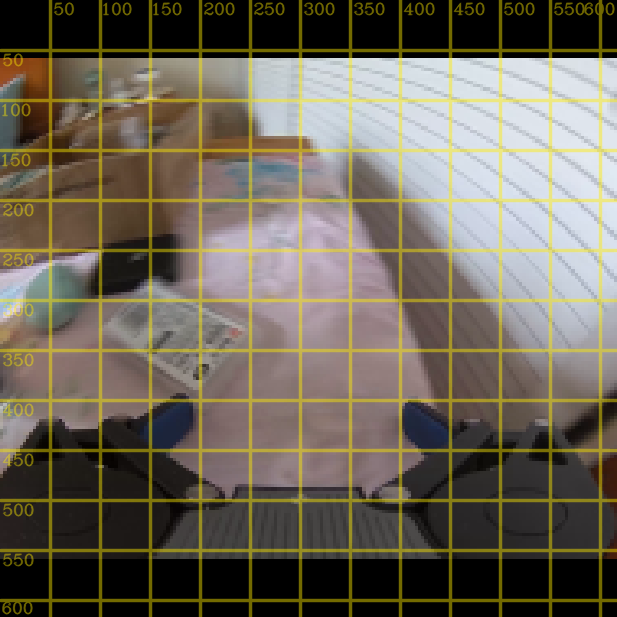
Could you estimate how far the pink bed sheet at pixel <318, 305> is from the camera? Approx. 0.193 meters.
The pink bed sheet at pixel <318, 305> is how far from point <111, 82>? Approx. 1.468 meters.
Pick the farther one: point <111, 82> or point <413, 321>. Point <111, 82>.
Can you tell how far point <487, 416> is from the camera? Approx. 0.315 meters.
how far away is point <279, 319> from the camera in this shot Approx. 0.187 meters.
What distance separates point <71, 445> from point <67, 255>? Approx. 0.229 meters.
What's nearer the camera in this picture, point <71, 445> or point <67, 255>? Point <71, 445>.
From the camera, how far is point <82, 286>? Approx. 0.187 meters.
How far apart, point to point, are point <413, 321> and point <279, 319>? Approx. 0.297 meters.
